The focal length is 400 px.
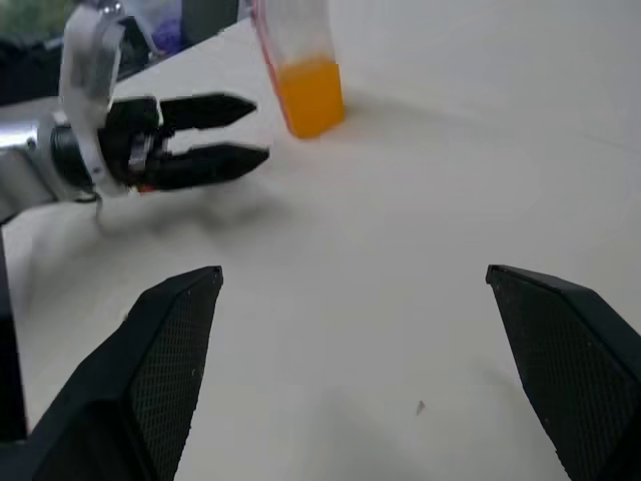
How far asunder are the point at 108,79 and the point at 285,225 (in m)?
0.147

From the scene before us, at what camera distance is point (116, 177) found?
0.858 ft

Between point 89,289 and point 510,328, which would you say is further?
point 89,289

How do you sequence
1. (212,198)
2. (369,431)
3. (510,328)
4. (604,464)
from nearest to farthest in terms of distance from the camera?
(604,464) < (510,328) < (369,431) < (212,198)

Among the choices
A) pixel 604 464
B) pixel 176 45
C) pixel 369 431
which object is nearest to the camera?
pixel 604 464

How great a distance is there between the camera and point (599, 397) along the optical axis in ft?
0.206

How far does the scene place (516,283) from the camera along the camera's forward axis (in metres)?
0.090

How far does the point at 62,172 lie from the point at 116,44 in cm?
9.3

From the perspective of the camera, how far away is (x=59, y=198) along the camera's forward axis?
0.280 m

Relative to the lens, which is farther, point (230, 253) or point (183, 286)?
point (230, 253)

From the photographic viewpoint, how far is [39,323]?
0.286 m

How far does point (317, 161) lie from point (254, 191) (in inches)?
2.33

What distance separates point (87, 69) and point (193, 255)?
0.443 ft

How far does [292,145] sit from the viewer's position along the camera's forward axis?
0.361 metres

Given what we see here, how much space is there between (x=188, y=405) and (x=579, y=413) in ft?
0.234

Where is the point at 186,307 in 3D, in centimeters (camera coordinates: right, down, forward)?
(-2.5, 1.3, 7.9)

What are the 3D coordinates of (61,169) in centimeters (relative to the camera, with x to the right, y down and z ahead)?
(-17.0, -4.8, 26.3)

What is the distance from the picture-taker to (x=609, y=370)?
0.061 metres

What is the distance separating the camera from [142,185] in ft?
0.863

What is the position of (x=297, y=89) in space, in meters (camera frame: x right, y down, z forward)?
(-0.013, -0.125, 0.326)

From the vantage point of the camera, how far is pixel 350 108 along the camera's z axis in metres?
0.380

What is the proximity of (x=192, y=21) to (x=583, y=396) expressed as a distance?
1.175m

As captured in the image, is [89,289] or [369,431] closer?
[369,431]
